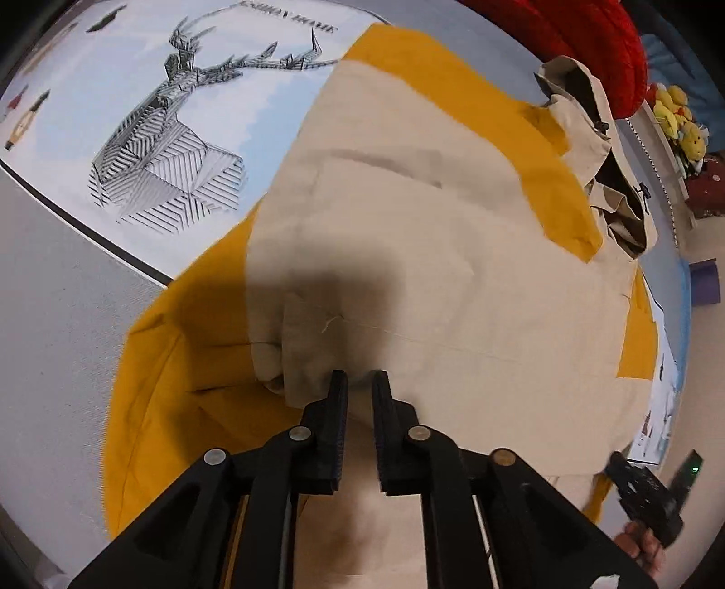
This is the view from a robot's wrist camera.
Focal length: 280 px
the mat at (218, 113) camera distance: 127 mm
more distant: the spot at (560, 418) or the spot at (221, 288): The spot at (560, 418)
farthest of the spot at (266, 152) and the yellow sleeve at (159, 385): The spot at (266, 152)
line length the yellow sleeve at (159, 385) to the jacket at (408, 236): 137 mm
